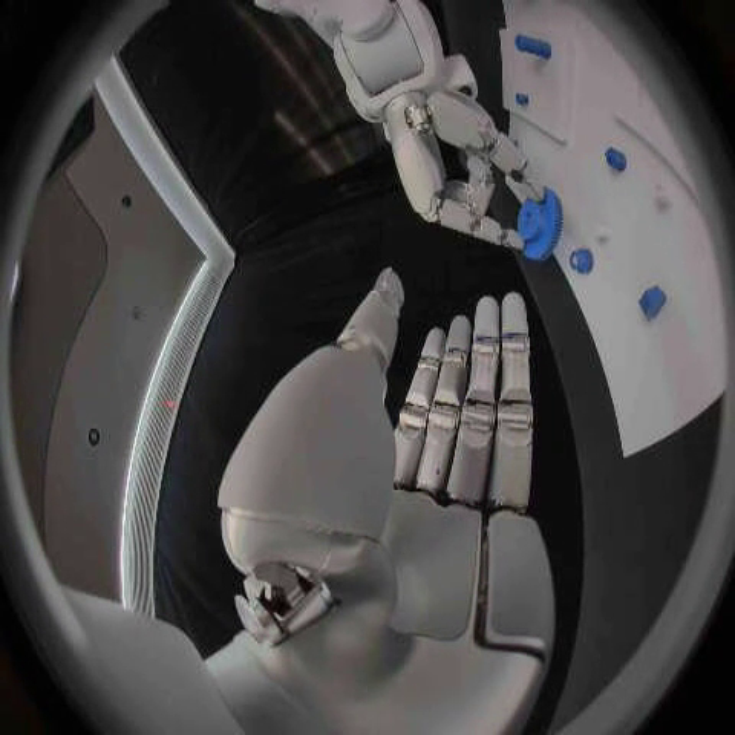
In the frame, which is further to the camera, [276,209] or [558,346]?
[276,209]

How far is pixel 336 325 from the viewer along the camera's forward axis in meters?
0.787

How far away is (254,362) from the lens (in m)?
0.854

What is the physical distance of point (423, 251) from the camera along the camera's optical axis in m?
0.780

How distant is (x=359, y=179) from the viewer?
1037mm

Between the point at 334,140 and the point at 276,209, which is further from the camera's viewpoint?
the point at 276,209

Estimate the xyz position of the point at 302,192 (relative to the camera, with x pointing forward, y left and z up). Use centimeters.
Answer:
(109.4, 43.2, 87.6)

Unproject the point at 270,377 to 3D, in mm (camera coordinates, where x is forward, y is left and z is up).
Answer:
(792, 411, -34)

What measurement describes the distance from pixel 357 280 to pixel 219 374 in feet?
2.600

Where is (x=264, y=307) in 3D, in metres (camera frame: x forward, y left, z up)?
(0.994, 0.562, 0.251)

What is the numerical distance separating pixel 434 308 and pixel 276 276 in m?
0.886

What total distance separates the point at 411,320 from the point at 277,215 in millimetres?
1172

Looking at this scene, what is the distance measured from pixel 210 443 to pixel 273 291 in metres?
0.685

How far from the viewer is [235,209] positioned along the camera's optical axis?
1.137m

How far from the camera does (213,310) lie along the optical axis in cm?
119.3

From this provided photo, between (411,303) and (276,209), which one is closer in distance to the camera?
(411,303)

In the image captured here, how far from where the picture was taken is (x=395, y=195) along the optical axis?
99.8 cm

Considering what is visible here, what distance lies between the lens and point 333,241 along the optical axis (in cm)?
101.3

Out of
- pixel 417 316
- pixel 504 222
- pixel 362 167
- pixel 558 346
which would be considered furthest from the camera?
pixel 362 167

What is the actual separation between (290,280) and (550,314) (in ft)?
3.506

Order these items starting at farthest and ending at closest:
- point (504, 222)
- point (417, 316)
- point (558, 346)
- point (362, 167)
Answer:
point (362, 167)
point (417, 316)
point (504, 222)
point (558, 346)

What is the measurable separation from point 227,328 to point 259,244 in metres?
0.649

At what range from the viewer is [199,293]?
3.569 ft
